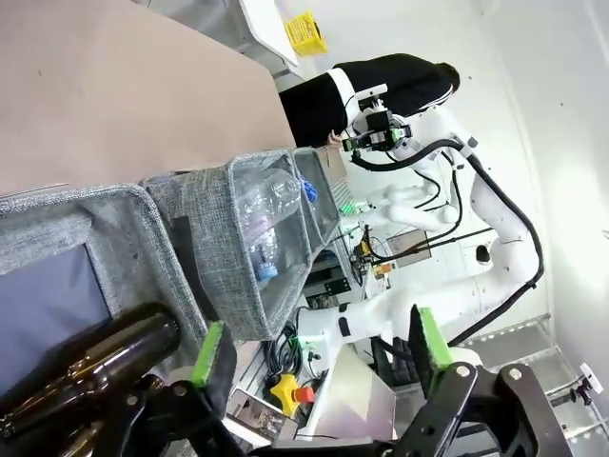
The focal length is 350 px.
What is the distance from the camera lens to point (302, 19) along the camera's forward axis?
1.885 m

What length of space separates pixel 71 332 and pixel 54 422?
0.275ft

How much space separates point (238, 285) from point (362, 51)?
10.814ft

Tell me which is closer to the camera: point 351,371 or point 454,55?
point 351,371

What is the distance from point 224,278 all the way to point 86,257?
149 mm

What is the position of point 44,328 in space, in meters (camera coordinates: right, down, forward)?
(-0.209, 0.076, 0.211)

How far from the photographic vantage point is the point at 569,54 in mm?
1781

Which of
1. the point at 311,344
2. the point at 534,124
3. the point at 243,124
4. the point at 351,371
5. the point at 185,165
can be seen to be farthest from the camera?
the point at 534,124

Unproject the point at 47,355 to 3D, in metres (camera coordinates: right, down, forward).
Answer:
(-0.206, 0.097, 0.207)

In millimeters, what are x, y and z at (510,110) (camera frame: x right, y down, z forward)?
(2104, -1262, 2975)

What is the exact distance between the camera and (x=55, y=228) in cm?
24.1

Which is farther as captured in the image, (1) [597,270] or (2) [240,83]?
(1) [597,270]

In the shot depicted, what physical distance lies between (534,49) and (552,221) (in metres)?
1.776

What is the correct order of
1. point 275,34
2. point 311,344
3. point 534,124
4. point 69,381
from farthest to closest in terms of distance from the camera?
point 534,124
point 275,34
point 311,344
point 69,381

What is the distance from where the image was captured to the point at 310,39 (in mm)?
1932

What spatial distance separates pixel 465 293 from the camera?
79.8 centimetres

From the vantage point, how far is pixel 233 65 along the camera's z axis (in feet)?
2.489

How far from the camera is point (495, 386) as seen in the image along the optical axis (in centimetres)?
9.0

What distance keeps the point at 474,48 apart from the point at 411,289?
10.117ft

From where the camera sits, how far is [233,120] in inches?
26.64

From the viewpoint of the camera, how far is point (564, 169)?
2486mm

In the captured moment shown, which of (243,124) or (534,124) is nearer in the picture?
(243,124)

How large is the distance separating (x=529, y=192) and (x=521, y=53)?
1.547 m
